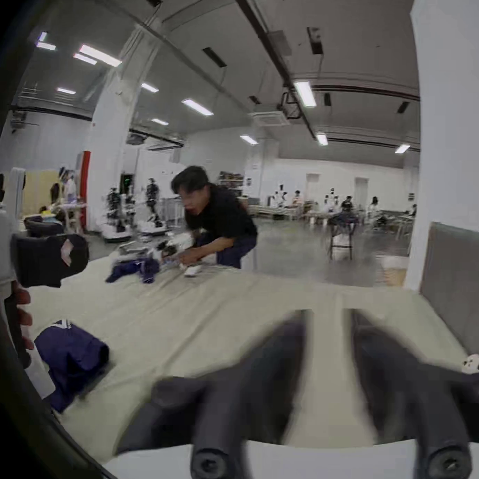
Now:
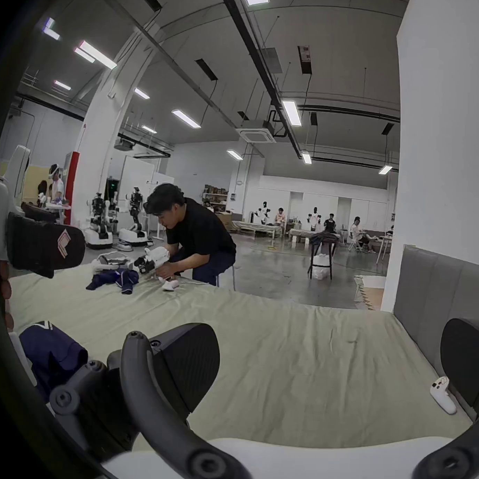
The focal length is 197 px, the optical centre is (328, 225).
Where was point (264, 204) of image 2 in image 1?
[281, 187]
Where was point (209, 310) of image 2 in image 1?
[234, 293]
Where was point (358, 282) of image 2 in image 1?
[378, 261]
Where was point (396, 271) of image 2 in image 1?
[422, 249]
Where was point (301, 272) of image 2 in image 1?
[320, 254]
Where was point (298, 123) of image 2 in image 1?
[312, 104]
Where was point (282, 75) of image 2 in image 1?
[293, 57]
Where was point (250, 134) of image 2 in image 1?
[264, 117]
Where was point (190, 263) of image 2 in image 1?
[213, 247]
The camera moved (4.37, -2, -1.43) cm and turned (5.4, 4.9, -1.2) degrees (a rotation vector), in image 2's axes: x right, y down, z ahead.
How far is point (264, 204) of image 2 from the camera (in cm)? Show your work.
In image 1: (281, 187)
Lens distortion: small
Without the rotation = (281, 187) rotated by (-5.4, -4.9, 1.2) degrees = (264, 204)
Parallax in x = 264 − 264 = 0 px, too small to triangulate
Depth by eye ≈ 798.5 cm
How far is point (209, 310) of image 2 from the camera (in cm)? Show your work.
In image 1: (234, 293)
Lens distortion: too large to triangulate
Depth by eye ≈ 71.8 cm
